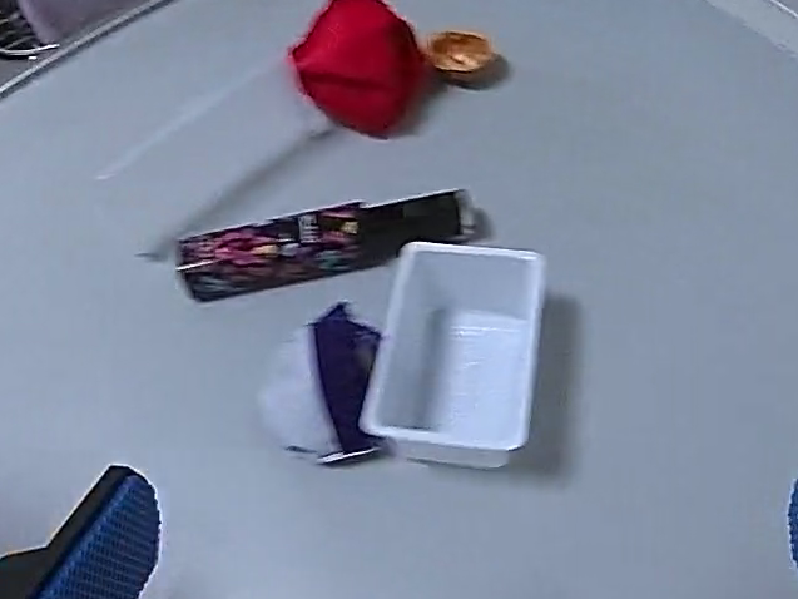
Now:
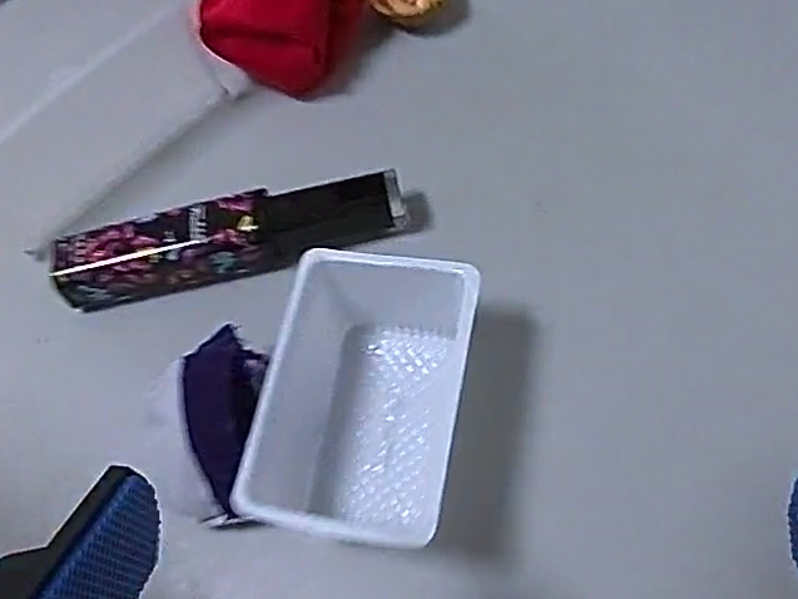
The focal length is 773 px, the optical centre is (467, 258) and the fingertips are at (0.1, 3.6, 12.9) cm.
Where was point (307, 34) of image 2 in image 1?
[389, 83]
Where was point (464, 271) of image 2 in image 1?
[533, 258]
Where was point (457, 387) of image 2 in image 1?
[533, 342]
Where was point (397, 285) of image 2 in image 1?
[481, 269]
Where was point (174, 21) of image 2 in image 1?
[279, 67]
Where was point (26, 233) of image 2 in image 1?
[140, 240]
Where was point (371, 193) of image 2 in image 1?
[446, 208]
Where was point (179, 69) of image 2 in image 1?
[277, 108]
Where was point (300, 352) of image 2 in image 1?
[407, 318]
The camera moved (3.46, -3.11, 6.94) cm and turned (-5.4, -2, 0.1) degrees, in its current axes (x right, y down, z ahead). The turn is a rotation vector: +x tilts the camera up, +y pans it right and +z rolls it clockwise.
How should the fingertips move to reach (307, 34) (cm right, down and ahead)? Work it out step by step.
In image 1: (389, 83)
Lens distortion: small
With the camera's turn undone = (389, 83) rotated by (5.4, 2, -0.1) degrees = (414, 5)
Parallax in x = 414 - 307 = 107 px
Pixels from centre = 414 - 467 = -53 px
Depth = (focal length · move right - pixels from centre · move ahead) / parallax = (773 · 3.46 - (-53) · 6.94) / 107 = (2674.58 - (-367.82)) / 107 = 3042.4 / 107 = 28.4 cm
Right of the camera ≈ -6.2 cm
Down from the camera ≈ -8.6 cm
Offset = (right, down, depth) - fingertips = (-6.2, -8.6, 28.4) - (0.1, 3.6, 12.9) = (-6.3, -12.2, 15.5) cm
Between the fingers? no
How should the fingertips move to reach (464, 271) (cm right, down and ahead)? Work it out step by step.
In image 1: (533, 258)
Lens distortion: small
With the camera's turn undone = (533, 258) rotated by (5.4, 2, -0.1) degrees = (561, 185)
Parallax in x = 561 - 464 = 97 px
Pixels from centre = 561 - 467 = 94 px
Depth = (focal length · move right - pixels from centre · move ahead) / parallax = (773 · 3.46 - 94 · 6.94) / 97 = (2674.58 - 652.36) / 97 = 2022.22 / 97 = 20.8 cm
Right of the camera = (x - centre x) · depth / focal length = (464 - 467) · 20.8 / 773 = -0.1 cm
Down from the camera = (y - centre y) · depth / focal length = (271 - 258) · 20.8 / 773 = 0.3 cm
Offset = (right, down, depth) - fingertips = (-0.1, 0.3, 20.8) - (0.1, 3.6, 12.9) = (-0.2, -3.3, 7.9) cm
Between the fingers? no
